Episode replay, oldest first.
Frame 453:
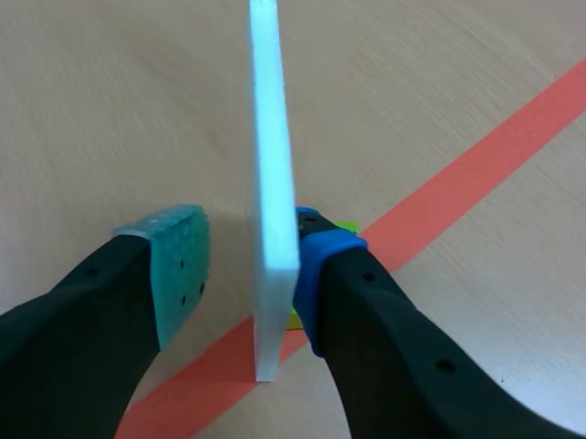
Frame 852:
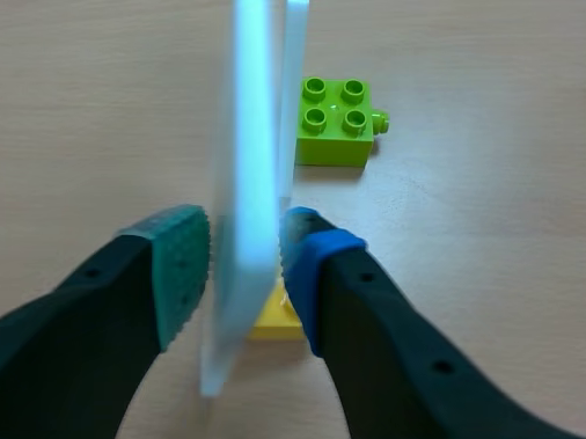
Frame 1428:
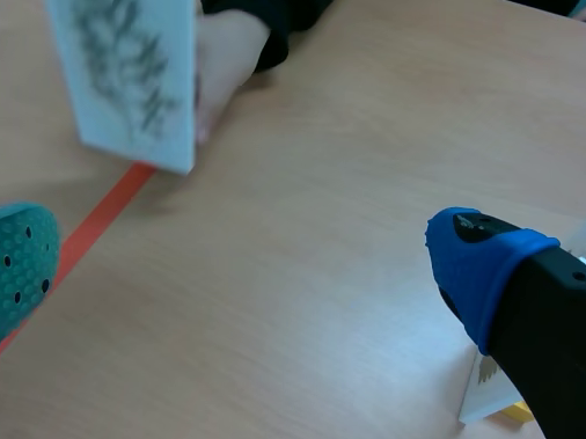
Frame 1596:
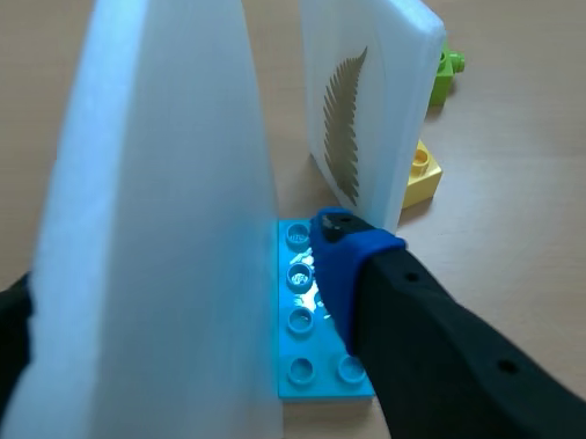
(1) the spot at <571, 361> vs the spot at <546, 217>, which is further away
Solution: The spot at <546, 217>
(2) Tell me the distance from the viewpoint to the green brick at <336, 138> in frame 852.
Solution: Approx. 18.2cm
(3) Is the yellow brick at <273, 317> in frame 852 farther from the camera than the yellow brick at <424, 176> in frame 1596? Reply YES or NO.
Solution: NO
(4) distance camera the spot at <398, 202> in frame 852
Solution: Approx. 19.7cm
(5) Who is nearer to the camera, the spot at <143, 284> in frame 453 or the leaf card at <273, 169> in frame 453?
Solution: The leaf card at <273, 169> in frame 453
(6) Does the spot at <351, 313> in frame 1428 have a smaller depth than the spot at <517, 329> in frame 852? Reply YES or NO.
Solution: NO
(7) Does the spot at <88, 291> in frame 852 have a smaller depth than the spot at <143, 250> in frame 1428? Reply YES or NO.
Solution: YES
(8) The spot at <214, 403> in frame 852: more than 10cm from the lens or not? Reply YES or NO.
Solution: YES
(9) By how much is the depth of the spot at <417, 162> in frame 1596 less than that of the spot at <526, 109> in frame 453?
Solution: 3.2cm
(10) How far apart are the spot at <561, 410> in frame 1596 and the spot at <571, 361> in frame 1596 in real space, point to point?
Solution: Approx. 13.6cm
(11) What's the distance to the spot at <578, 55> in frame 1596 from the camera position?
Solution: Approx. 23.1cm
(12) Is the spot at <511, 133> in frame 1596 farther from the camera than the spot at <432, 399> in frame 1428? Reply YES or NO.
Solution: NO
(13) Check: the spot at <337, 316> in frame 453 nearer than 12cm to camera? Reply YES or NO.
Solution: YES
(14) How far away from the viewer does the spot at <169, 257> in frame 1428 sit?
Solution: Approx. 34.0cm
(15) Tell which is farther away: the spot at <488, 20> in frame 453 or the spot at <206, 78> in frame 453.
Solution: The spot at <488, 20> in frame 453
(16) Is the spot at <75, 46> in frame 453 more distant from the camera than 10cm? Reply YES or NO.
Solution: YES
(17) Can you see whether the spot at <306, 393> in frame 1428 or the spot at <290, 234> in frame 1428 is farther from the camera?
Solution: The spot at <290, 234> in frame 1428
